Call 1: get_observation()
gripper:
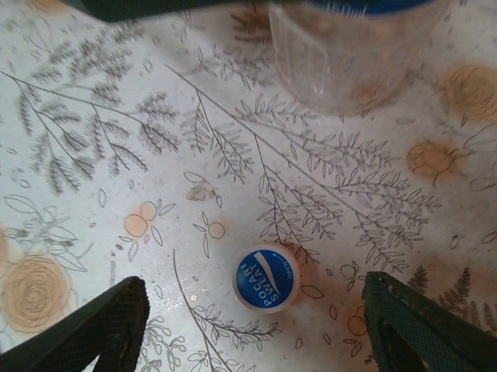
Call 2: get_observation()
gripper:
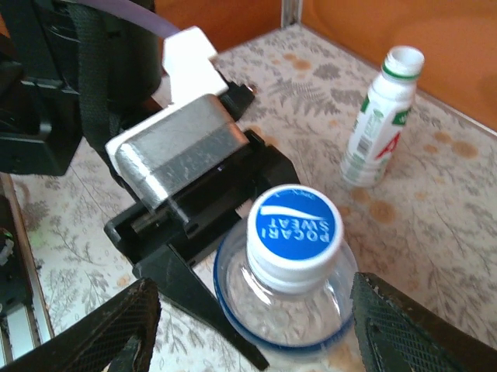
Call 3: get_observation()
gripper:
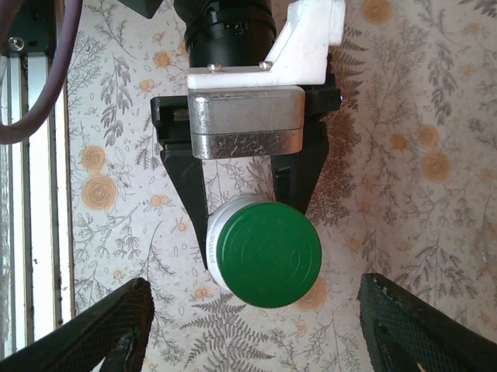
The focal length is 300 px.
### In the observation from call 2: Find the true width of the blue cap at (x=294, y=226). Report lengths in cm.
2.7

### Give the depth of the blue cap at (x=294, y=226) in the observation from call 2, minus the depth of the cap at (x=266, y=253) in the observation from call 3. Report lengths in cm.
-2.3

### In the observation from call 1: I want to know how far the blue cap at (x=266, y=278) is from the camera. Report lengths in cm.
12.8

